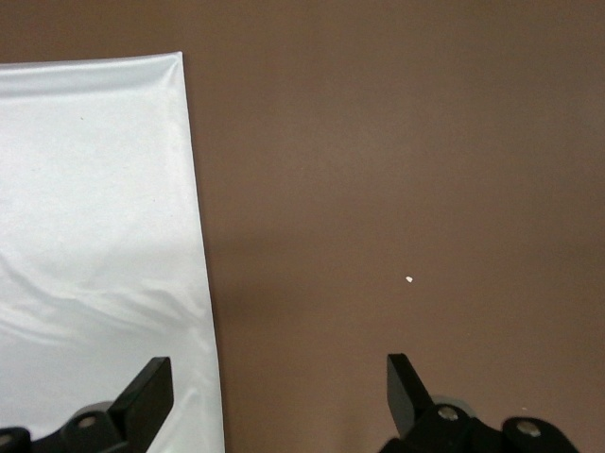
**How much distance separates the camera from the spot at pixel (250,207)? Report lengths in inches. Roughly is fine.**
21 inches.

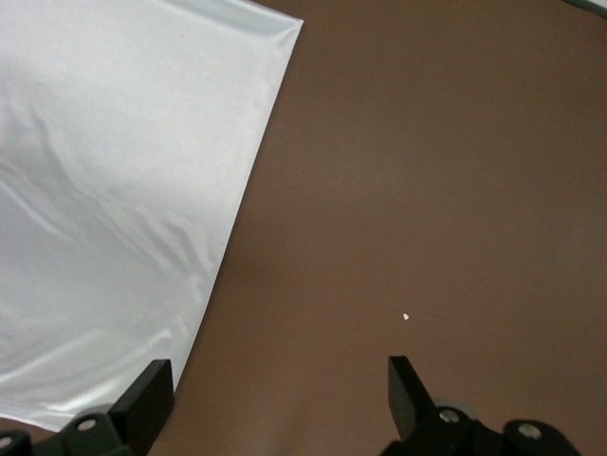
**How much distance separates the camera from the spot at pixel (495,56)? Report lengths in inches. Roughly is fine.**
21 inches.

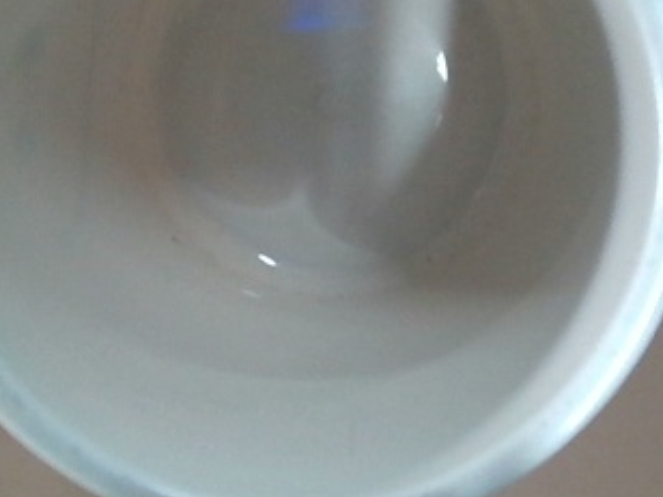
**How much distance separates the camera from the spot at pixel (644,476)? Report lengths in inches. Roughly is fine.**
12 inches.

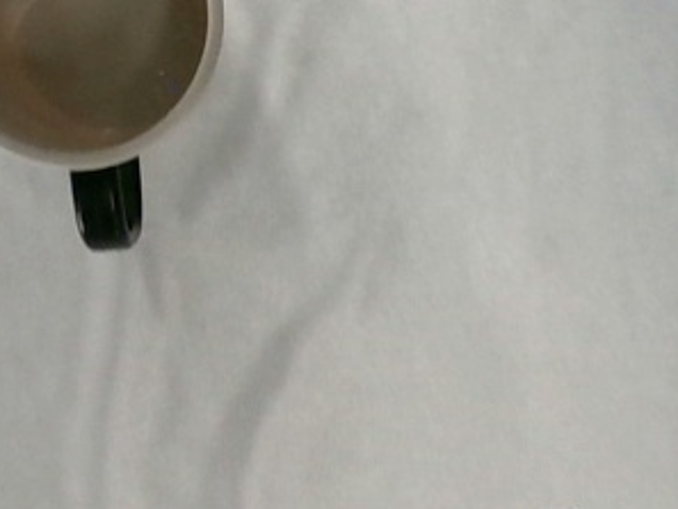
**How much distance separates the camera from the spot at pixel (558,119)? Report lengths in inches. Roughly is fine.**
15 inches.

